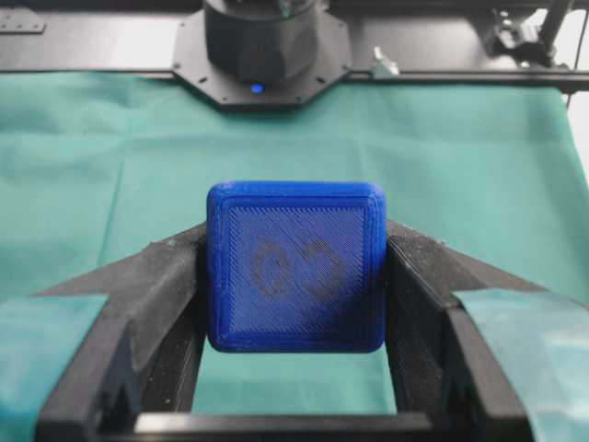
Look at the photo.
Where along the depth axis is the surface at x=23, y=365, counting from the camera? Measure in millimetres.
88 mm
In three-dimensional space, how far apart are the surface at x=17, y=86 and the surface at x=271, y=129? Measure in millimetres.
276 mm
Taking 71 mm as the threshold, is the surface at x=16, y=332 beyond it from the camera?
yes
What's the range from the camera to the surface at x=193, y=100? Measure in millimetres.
625 mm
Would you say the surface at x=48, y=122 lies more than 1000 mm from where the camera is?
no
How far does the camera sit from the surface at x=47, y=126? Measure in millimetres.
600 mm
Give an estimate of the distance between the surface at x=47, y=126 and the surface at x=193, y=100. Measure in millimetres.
152 mm
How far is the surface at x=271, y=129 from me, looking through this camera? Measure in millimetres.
605 mm
